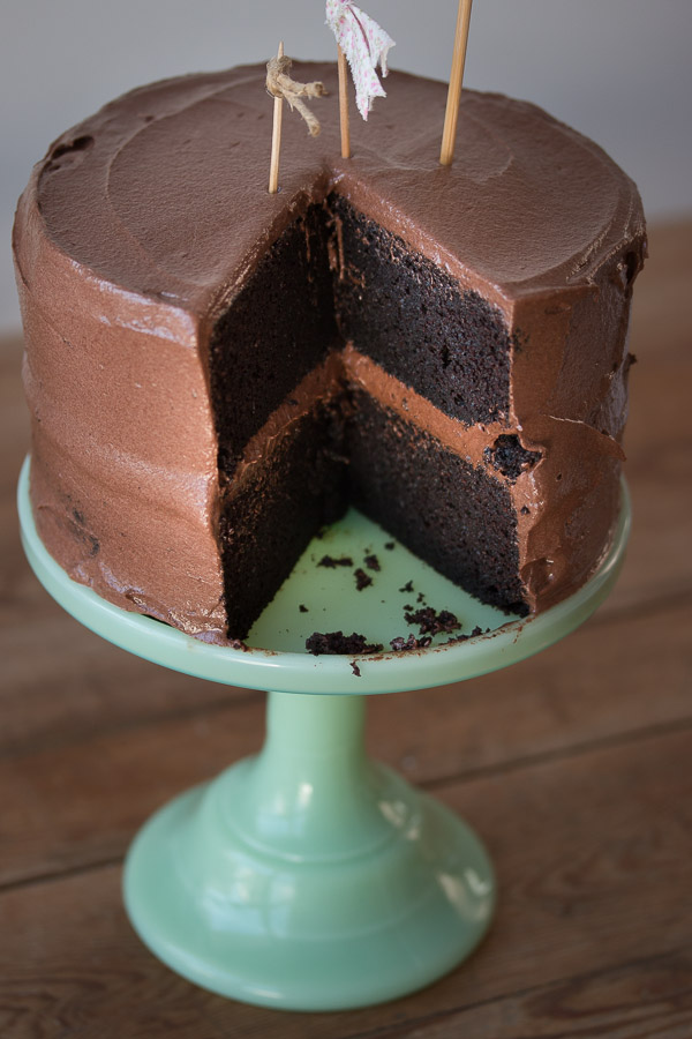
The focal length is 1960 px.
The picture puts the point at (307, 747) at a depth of 61.6 cm.
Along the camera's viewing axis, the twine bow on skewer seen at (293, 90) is 51.2 cm out.
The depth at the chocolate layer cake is 57.2 cm.
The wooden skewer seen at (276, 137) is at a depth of 52.1 cm.
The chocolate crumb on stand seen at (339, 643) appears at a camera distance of 53.3 cm.
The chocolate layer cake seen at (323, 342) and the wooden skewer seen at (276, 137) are 7.2 cm apart.
